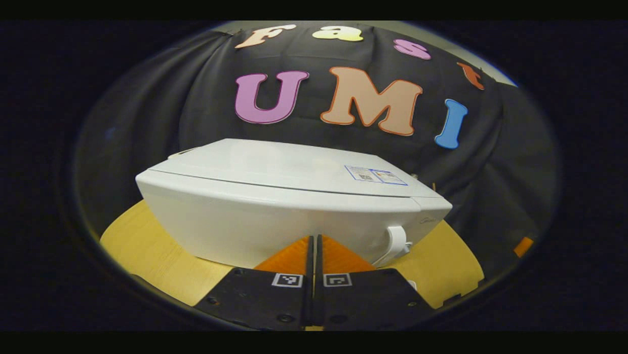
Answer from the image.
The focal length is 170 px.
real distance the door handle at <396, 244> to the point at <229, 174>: 7.6 in
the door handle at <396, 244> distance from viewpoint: 5.6 in
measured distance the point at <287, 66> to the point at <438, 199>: 24.4 in
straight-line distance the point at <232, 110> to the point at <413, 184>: 26.3 in
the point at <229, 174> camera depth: 5.9 in
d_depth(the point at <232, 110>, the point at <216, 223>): 16.2 in
